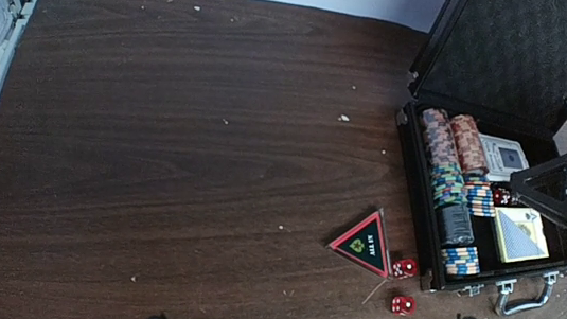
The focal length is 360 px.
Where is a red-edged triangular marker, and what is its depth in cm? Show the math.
Location: (361, 244)
Opposite edges: (353, 226), (388, 277)
Size in the image = √((388 - 353)² + (277 - 226)²) = 62 px
Actual size ≈ 5.8 cm
Depth = focal length · actual size / size in the image = 360 · 5.8 / 62 = 33.7 cm
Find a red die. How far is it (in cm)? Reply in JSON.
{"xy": [402, 304], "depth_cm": 29.3}
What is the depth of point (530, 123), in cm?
45.2
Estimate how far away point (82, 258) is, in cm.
23.1
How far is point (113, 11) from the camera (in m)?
0.338
